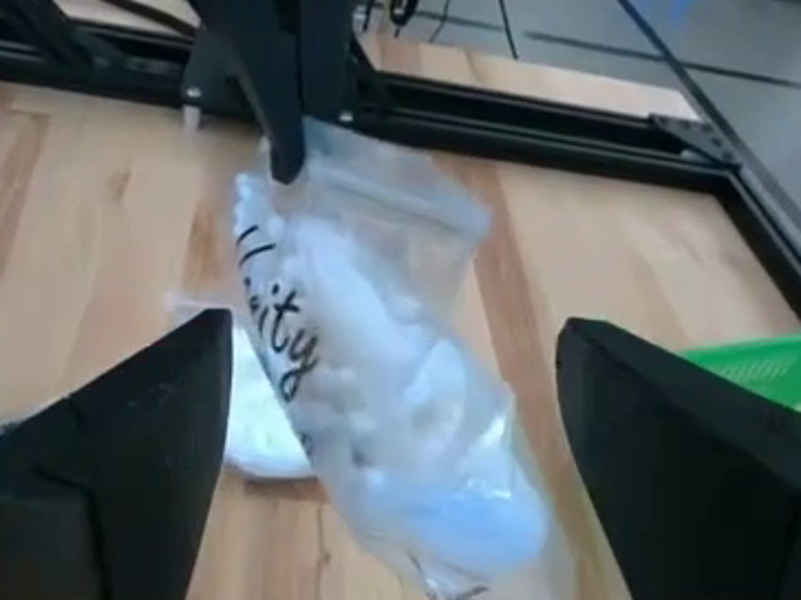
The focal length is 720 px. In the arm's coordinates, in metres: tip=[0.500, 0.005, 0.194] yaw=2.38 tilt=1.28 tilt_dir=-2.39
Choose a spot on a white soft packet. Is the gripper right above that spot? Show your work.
White soft packet: pixel (358, 239)
Where the gripper would land: (373, 397)
Offset right in the picture ≈ -0.004 m
Offset up in the picture ≈ 0.029 m
Picture right, in the arm's axes = (cos(yaw), sin(yaw)) = (cos(2.38), sin(2.38)) = (-0.724, 0.690)
Picture up, in the arm's axes = (-sin(yaw), cos(yaw)) = (-0.690, -0.724)
Move = offset right × picture right + offset up × picture up = -0.004 × (-0.724, 0.690) + 0.029 × (-0.690, -0.724) = (-0.017, -0.024) m
New position = tip + move = (0.500, 0.005) + (-0.017, -0.024) = (0.483, -0.019) m
Length of the move = √((-0.017)² + (-0.024)²) = 0.029 m
Lined up (within 0.02 m)? 0.029 ≥ 0.02, so no
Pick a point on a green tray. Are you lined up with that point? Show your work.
Green tray: pixel (799, 369)
Where the gripper would land: (373, 397)
Offset right in the picture ≈ 0.276 m
Offset up in the picture ≈ 0.176 m
Picture right, in the arm's axes = (cos(yaw), sin(yaw)) = (cos(2.38), sin(2.38)) = (-0.724, 0.690)
Picture up, in the arm's axes = (-sin(yaw), cos(yaw)) = (-0.690, -0.724)
Move = offset right × picture right + offset up × picture up = 0.276 × (-0.724, 0.690) + 0.176 × (-0.690, -0.724) = (-0.321, 0.063) m
New position = tip + move = (0.500, 0.005) + (-0.321, 0.063) = (0.179, 0.068) m
Length of the move = √((-0.321)² + 0.063²) = 0.327 m
Lined up (within 0.02 m)? 0.327 ≥ 0.02, so no
